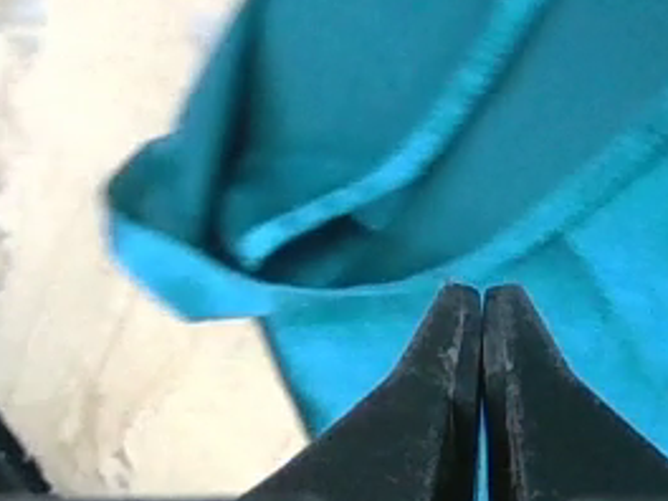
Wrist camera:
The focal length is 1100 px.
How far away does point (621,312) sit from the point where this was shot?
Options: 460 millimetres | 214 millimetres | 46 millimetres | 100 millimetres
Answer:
214 millimetres
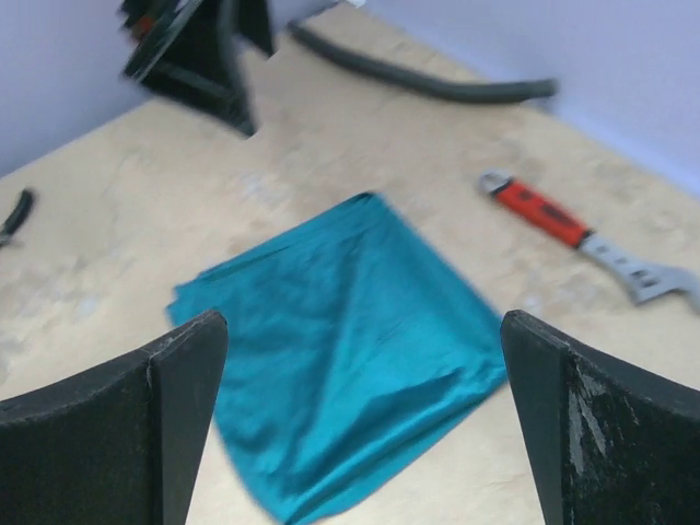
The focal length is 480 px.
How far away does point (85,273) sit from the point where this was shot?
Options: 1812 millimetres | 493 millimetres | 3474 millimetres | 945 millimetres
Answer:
493 millimetres
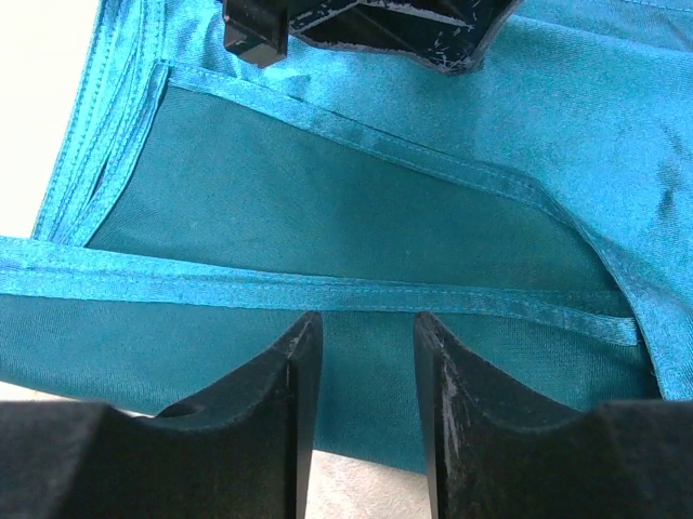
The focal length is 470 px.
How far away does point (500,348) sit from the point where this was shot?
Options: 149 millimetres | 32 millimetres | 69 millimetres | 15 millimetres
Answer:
149 millimetres
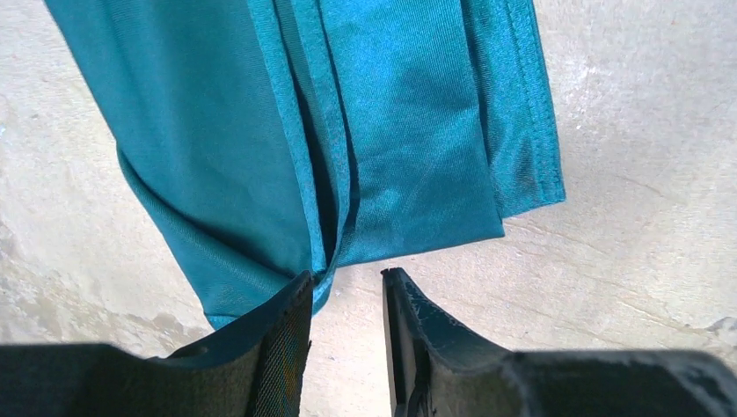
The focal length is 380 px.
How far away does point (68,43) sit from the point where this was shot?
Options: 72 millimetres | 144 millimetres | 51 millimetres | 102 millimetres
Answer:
144 millimetres
